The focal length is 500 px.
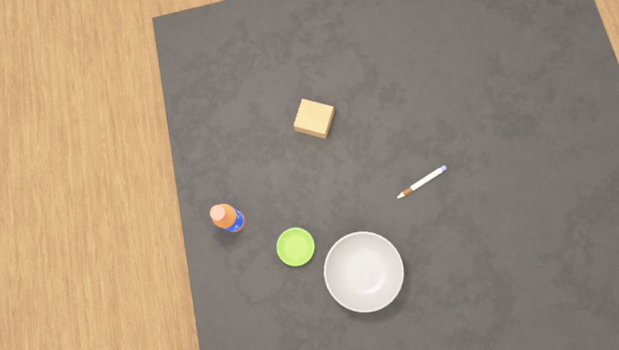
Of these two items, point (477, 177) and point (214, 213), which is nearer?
point (214, 213)

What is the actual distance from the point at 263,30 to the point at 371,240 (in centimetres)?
56.9

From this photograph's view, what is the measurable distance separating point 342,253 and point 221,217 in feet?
0.887

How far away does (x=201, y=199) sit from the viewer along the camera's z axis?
44.53 inches

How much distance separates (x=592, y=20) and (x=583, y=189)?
398mm

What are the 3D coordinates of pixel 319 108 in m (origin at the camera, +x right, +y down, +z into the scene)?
(0.022, -0.149, 1.111)

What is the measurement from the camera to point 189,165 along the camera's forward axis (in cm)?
115.2

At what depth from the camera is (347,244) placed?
105.6 centimetres

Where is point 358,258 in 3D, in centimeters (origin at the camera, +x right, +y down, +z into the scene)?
(10.4, 17.9, 106.5)

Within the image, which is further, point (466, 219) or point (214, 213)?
point (466, 219)

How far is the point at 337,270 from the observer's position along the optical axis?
3.464 ft

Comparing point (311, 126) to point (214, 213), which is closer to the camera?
point (214, 213)

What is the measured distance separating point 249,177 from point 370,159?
10.91 inches

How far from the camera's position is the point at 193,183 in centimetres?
114.1

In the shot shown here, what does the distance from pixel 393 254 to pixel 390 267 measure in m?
0.032

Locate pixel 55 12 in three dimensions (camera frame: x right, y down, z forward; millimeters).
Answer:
(-1171, -751, 2290)

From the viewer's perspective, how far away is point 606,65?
3.633ft

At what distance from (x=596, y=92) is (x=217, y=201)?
87.4 cm

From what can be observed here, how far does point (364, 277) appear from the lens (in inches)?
41.53

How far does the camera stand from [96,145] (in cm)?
212.5

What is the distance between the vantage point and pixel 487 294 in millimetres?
1028
